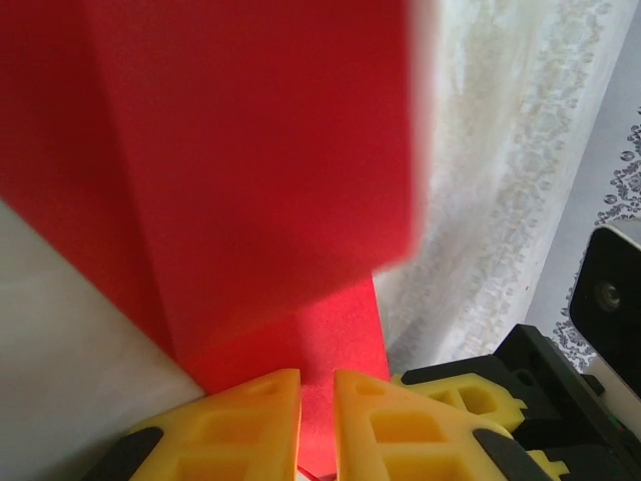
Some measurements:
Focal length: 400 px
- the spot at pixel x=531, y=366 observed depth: 0.132 m
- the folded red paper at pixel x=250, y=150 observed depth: 0.060 m
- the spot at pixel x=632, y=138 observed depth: 0.511 m
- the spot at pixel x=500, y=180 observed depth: 0.202 m
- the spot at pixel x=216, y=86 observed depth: 0.053 m
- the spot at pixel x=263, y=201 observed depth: 0.065 m
